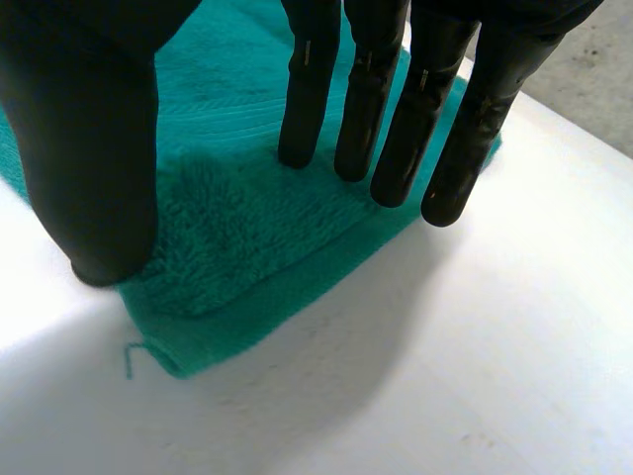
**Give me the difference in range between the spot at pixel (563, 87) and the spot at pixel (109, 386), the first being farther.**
43.0 centimetres

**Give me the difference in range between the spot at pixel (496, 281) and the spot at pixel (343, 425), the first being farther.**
6.2 centimetres

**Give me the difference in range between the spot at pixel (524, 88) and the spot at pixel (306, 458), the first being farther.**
45.6 centimetres

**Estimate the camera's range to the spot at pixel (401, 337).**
12.0 centimetres

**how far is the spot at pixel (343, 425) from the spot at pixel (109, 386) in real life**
5.4 centimetres

